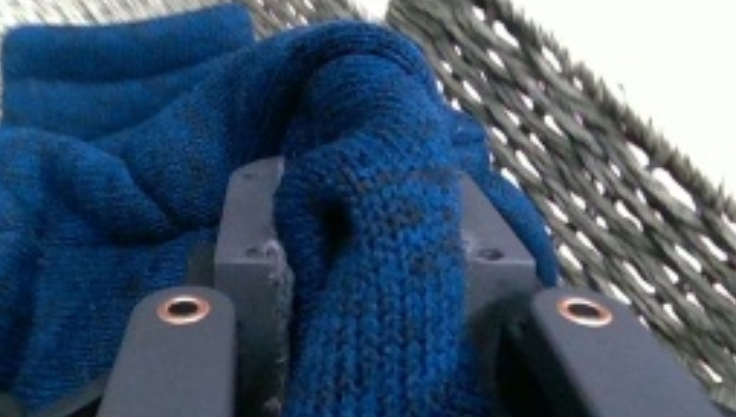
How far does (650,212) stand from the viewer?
164 mm

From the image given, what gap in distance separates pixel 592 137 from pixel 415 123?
91 millimetres

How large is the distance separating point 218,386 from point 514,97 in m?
0.14

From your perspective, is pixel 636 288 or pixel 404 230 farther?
pixel 636 288

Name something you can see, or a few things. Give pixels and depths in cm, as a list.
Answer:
- blue knitted garment (155, 201): 13.4 cm

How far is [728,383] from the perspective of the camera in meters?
0.17

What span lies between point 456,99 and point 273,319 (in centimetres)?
13.1

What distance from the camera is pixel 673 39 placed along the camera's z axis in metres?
0.36

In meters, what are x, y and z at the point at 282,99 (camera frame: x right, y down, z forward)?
(-0.016, -0.020, 0.116)

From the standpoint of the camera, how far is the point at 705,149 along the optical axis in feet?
1.07

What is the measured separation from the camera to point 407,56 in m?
0.11

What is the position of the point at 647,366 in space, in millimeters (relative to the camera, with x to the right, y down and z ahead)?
(28, 16, 68)

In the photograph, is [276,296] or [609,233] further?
[609,233]

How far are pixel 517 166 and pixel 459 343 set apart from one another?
0.12 meters

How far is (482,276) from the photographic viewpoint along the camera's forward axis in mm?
84

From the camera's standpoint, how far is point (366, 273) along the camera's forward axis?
0.251 ft

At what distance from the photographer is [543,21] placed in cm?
16.3

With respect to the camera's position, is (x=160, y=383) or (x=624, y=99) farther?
(x=624, y=99)
